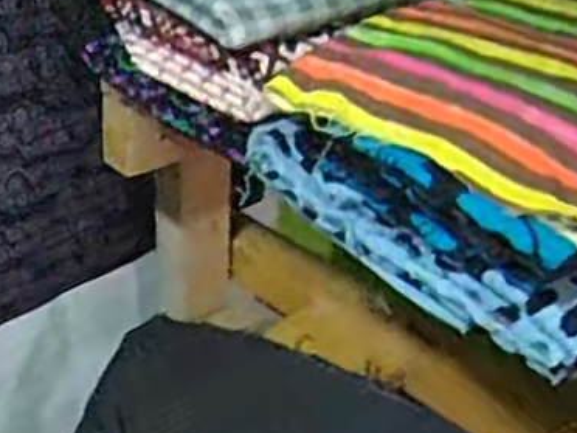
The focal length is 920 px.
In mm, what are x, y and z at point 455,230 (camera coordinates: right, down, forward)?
(75, 6, 451)

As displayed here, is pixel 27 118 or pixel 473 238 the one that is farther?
pixel 27 118

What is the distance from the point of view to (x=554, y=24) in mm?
564

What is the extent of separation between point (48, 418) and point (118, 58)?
1.339ft

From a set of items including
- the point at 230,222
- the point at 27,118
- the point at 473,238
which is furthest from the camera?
the point at 230,222

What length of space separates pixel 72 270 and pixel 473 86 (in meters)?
0.46

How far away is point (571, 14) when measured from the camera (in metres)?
0.58

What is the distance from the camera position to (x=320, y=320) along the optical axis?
80.3 cm

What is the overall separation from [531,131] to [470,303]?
0.283 feet

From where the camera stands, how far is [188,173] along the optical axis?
782mm

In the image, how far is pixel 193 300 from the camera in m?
0.83

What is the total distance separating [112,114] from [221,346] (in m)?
0.22

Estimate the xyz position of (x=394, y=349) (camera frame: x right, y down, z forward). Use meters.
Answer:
(0.081, 0.106, 0.766)

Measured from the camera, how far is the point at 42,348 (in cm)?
85.8

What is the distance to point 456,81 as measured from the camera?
491 mm

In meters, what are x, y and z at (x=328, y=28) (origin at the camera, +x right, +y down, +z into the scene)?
(0.023, -0.114, 0.565)

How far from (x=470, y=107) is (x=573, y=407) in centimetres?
29.4

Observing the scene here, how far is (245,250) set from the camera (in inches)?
32.73

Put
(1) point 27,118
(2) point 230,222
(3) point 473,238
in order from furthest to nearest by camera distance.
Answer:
(2) point 230,222 → (1) point 27,118 → (3) point 473,238

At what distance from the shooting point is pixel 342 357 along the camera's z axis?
31.42 inches

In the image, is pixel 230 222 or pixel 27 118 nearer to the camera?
pixel 27 118

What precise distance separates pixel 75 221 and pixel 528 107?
18.01 inches
